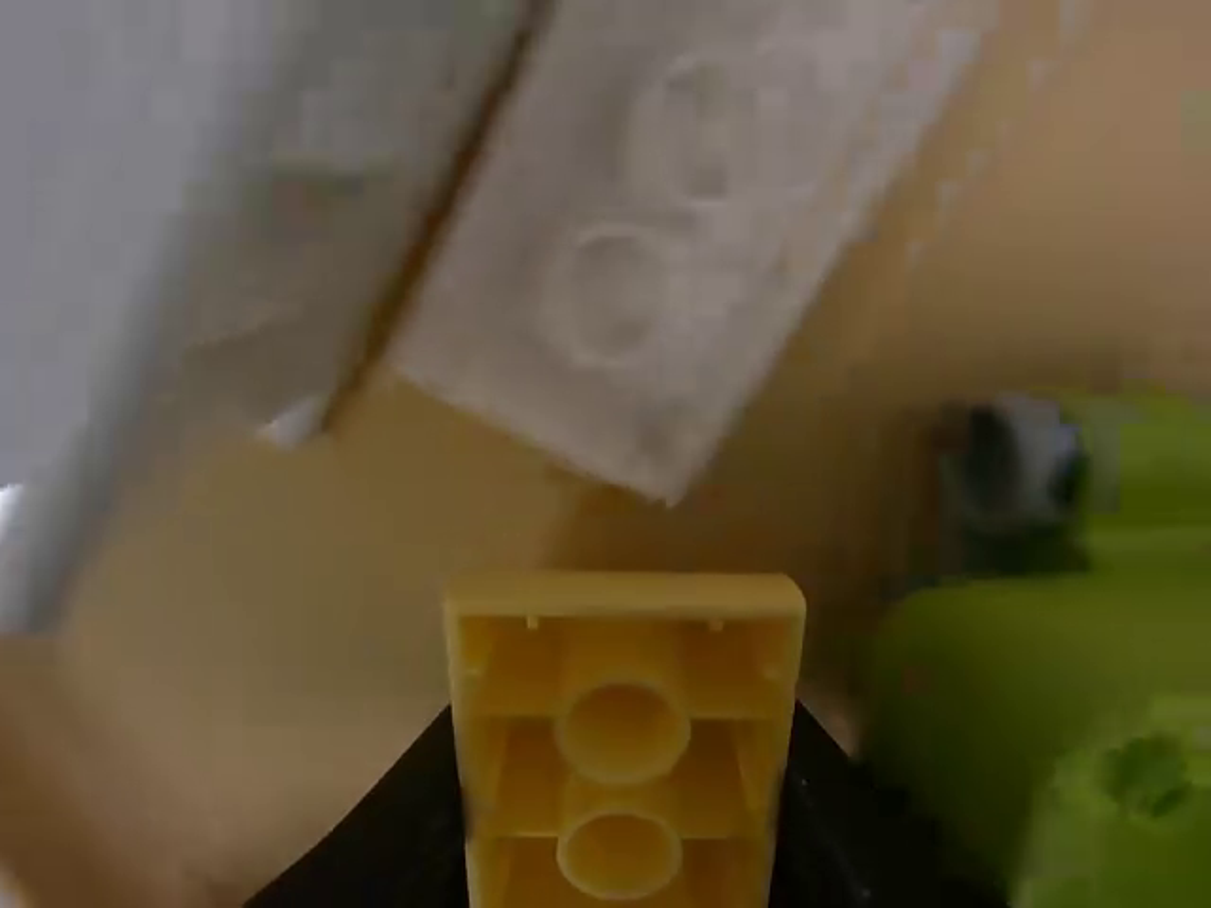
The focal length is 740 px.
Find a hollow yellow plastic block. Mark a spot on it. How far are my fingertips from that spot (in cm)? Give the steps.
Where the fingertips would meet: pixel (625, 729), depth ≈ 9.5 cm
Hollow yellow plastic block: pixel (625, 700), depth ≈ 7.7 cm
Ahead = object depth − fingertip depth = 7.7 − 9.5 = -1.8 cm
Right of the fingertips ≈ 0.0 cm
Down from the fingertips ≈ -1.0 cm
Total distance = √(ahead² + right² + down²) = √((-1.8)² + 0.0² + (-1.0)²) = 2.1 cm
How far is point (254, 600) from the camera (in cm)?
9.4
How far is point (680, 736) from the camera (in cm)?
7.2
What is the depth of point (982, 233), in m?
0.08
